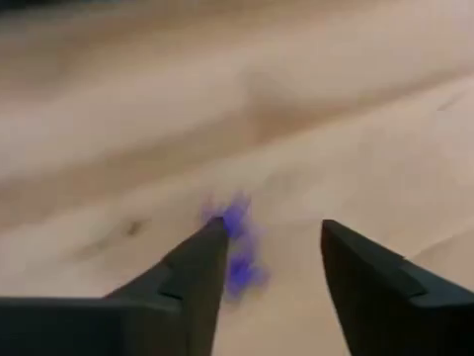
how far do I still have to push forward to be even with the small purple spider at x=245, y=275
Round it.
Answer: ~4 centimetres
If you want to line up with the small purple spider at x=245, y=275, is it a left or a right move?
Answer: left
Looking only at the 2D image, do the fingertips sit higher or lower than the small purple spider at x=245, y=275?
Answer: higher
